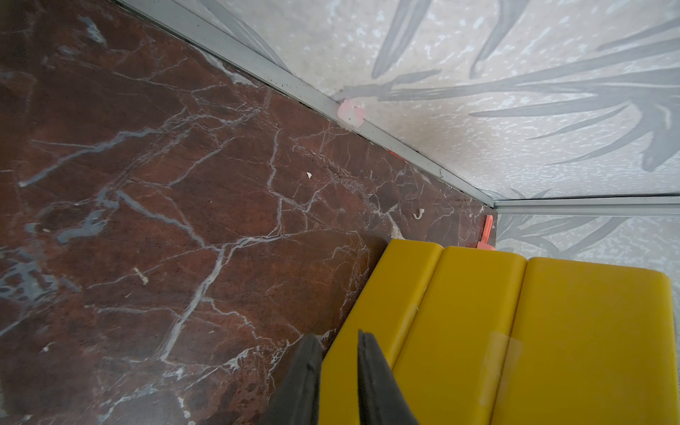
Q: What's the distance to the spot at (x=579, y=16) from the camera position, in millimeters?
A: 166 mm.
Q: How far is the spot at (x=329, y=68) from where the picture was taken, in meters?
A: 0.242 m.
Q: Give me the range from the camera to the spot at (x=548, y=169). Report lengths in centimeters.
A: 43.8 cm.
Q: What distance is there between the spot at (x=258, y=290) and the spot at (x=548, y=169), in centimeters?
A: 52.9 cm.
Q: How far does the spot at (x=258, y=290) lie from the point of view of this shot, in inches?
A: 8.3 in.
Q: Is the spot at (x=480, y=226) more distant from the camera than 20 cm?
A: Yep.
